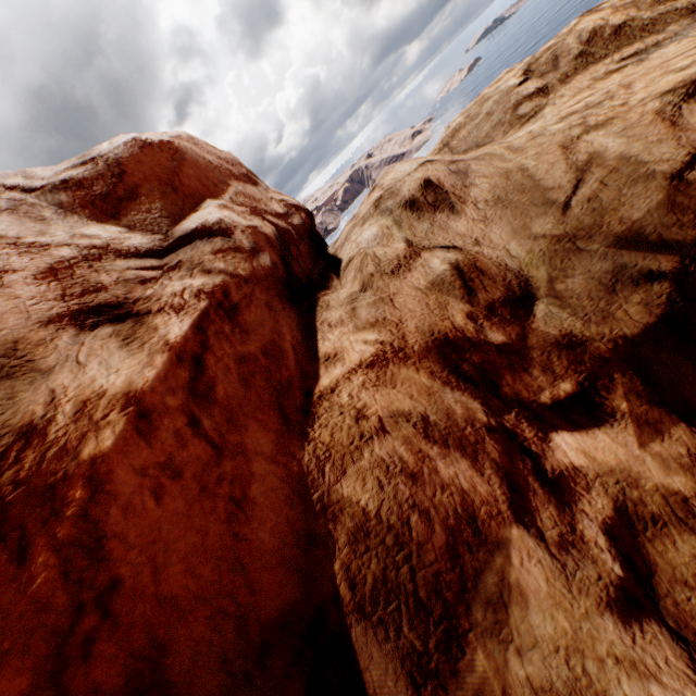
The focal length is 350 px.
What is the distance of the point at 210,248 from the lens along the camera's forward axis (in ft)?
13.0

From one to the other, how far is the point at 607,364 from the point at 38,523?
4.73 m

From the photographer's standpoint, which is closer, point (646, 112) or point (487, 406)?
point (487, 406)

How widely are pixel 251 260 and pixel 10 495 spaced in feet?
9.55

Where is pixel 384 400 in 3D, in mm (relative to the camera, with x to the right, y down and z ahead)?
(345, 500, 3299)

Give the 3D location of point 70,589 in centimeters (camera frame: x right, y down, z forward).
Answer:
(-148, 129, 186)

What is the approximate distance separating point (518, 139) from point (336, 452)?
6.25 m

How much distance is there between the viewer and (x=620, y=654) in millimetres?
2234

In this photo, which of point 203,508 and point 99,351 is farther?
point 99,351

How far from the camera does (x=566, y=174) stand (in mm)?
4625

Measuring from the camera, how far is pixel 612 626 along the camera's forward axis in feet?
7.72

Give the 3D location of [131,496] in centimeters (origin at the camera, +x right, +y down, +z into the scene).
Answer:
(-138, 95, 222)

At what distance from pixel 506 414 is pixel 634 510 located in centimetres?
122

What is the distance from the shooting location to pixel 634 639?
7.57 feet

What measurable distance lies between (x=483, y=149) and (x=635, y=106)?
106 inches

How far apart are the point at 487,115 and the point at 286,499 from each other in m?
9.08

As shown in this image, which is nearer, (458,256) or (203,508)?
(203,508)

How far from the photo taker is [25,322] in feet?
9.41

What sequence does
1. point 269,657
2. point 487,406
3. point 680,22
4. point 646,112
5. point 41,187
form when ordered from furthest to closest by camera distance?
point 680,22 > point 41,187 > point 646,112 > point 487,406 > point 269,657

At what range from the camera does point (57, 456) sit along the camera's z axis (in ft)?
7.10

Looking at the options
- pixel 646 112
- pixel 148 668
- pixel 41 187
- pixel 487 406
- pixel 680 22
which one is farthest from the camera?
pixel 680 22

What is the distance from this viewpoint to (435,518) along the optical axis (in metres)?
2.54

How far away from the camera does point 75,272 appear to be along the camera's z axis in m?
3.39
